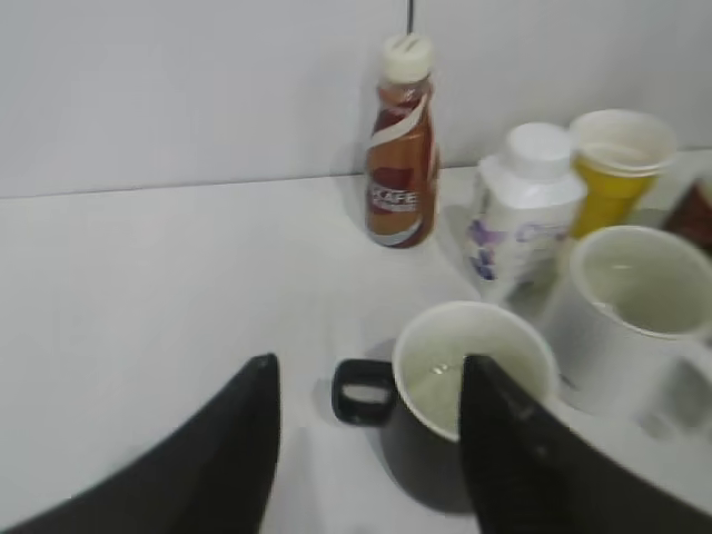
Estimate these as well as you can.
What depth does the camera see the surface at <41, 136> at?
44.8 cm

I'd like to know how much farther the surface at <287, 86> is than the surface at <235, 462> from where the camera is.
35.3 cm

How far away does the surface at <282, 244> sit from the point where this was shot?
44.9 cm

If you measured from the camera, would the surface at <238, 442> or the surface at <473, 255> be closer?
The surface at <238, 442>

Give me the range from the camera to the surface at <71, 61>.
40.5 cm

